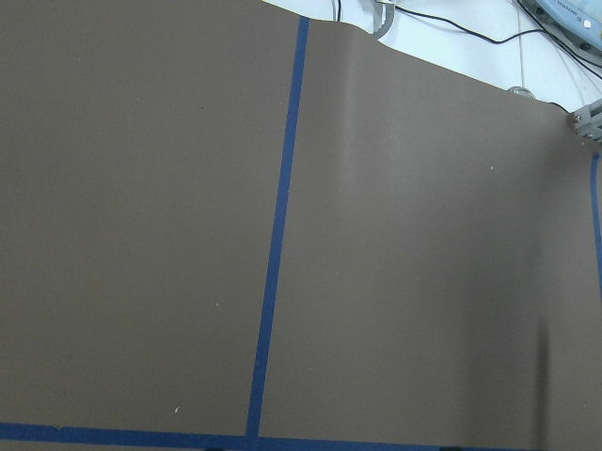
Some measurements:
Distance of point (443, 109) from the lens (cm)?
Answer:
Looks like 48.7 centimeters.
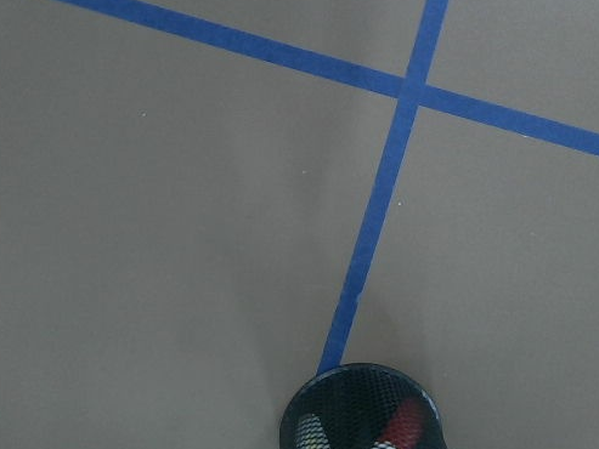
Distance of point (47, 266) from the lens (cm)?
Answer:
Looks like 28.0 centimeters.
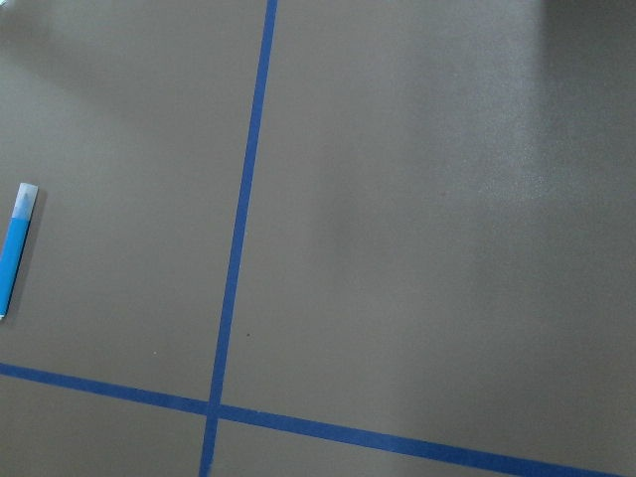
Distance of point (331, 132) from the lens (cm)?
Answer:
Looks like 35.6 centimeters.
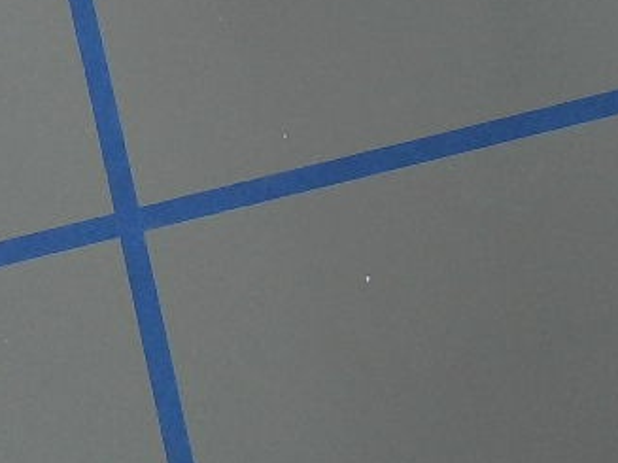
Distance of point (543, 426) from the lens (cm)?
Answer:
Looks like 36.4 centimeters.
